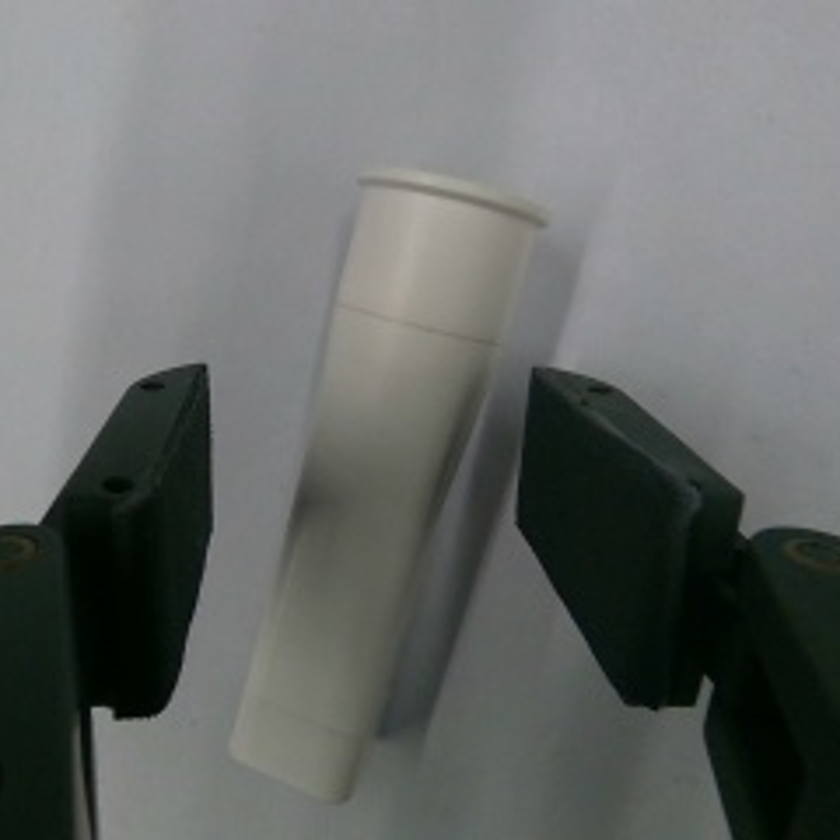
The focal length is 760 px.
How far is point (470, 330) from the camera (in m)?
0.101
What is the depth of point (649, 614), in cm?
7.7
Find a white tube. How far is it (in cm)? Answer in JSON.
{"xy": [446, 232], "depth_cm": 9.7}
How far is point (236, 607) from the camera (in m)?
0.140
